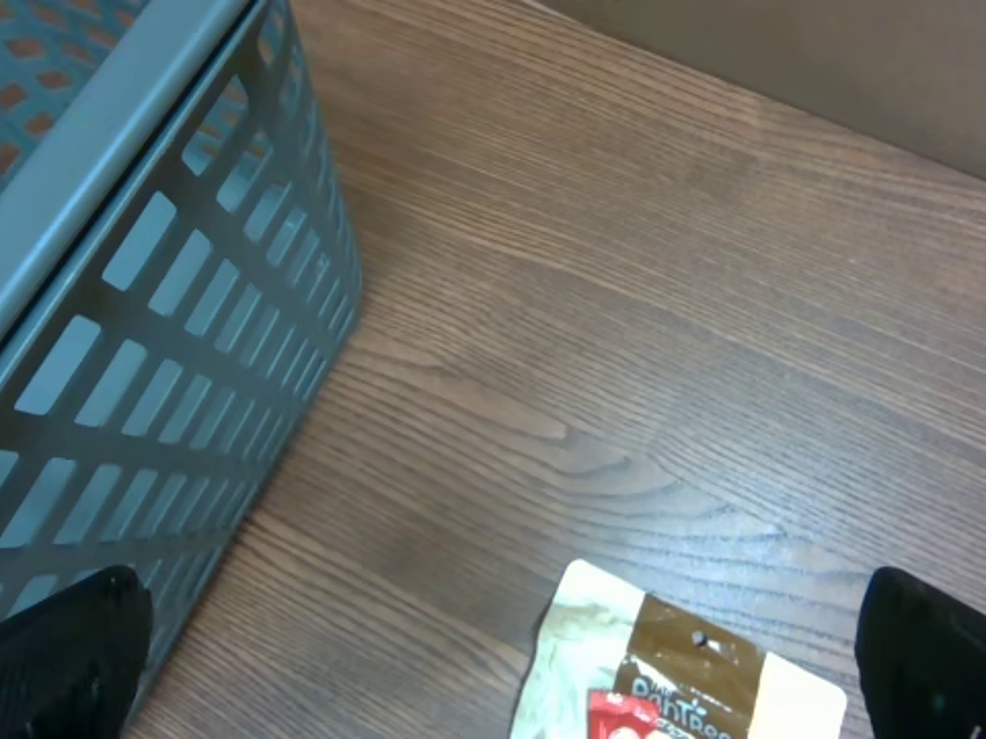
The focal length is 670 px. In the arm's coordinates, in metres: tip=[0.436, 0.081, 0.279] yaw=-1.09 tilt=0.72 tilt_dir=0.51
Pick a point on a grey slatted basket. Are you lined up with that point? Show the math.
Grey slatted basket: pixel (89, 380)
Spot straight below the gripper: (504, 568)
Gap right in the image ~ -0.108 m
Gap up in the image ~ 0.050 m
Image right, in the arm's axes = (cos(yaw), sin(yaw)) = (cos(-1.09), sin(-1.09)) = (0.462, -0.887)
Image up, in the arm's axes = (-sin(yaw), cos(yaw)) = (0.887, 0.462)
Move = gap right * image right + gap up * image up = -0.108 * (0.462, -0.887) + 0.050 * (0.887, 0.462) = (-0.006, 0.119) m
Target = tip + move = (0.436, 0.081) + (-0.006, 0.119) = (0.430, 0.200) m
Distance to move = sqrt((-0.006)**2 + 0.119**2) = 0.119 m
Lined up (within 0.02 m)? 0.119 >= 0.02, so no
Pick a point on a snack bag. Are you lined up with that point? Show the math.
Snack bag: pixel (627, 647)
Spot straight below the gripper: (504, 568)
Gap right in the image ~ 0.065 m
Gap up in the image ~ -0.040 m
Image right, in the arm's axes = (cos(yaw), sin(yaw)) = (cos(-1.09), sin(-1.09)) = (0.462, -0.887)
Image up, in the arm's axes = (-sin(yaw), cos(yaw)) = (0.887, 0.462)
Move = gap right * image right + gap up * image up = 0.065 * (0.462, -0.887) + (-0.040) * (0.887, 0.462) = (-0.005, -0.076) m
Target = tip + move = (0.436, 0.081) + (-0.005, -0.076) = (0.431, 0.005) m
Distance to move = sqrt((-0.005)**2 + (-0.076)**2) = 0.076 m
Lined up (within 0.02 m)? 0.076 >= 0.02, so no
